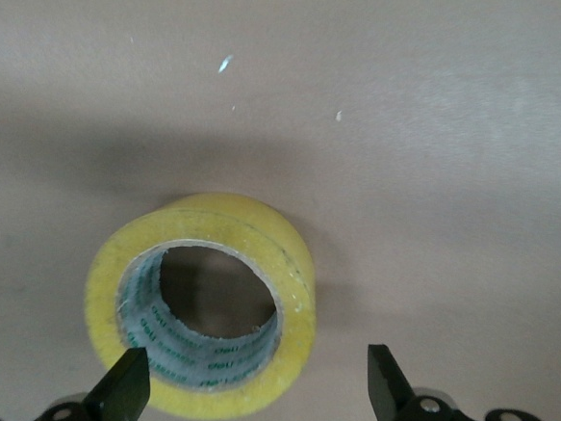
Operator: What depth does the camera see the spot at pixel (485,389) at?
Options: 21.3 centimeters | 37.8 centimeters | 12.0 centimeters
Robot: 21.3 centimeters
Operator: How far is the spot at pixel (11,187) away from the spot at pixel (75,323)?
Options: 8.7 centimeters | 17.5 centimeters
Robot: 8.7 centimeters
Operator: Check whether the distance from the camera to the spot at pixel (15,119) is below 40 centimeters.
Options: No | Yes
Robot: Yes
